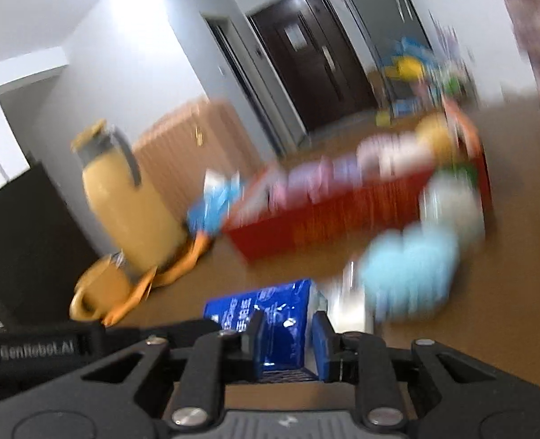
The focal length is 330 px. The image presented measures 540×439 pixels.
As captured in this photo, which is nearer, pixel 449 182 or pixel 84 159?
pixel 449 182

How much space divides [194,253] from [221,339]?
1.626ft

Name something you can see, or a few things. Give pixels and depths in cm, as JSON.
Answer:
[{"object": "fluffy light blue toy", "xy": [409, 270], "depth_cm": 23.4}, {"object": "yellow mug", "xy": [103, 291], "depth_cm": 53.9}, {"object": "yellow jug", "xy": [123, 204], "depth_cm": 59.5}]

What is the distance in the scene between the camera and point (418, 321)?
0.748 ft

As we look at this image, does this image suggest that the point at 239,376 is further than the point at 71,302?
No

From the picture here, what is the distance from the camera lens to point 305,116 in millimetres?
4801

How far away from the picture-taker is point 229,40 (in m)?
3.847

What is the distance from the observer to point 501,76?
44.97 inches

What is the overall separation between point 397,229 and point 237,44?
14.033ft

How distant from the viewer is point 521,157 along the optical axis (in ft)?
1.113

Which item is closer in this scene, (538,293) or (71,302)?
(538,293)

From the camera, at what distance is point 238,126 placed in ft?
2.438

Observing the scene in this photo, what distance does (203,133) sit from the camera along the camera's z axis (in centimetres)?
65.5

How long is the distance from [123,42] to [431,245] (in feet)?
11.113

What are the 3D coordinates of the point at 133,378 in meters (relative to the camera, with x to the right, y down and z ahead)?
(-0.032, 0.036, 0.067)

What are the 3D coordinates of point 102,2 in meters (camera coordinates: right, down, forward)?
(-1.705, -2.195, 2.510)

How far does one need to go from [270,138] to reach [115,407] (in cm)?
395.4

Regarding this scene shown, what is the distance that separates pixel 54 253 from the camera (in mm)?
548
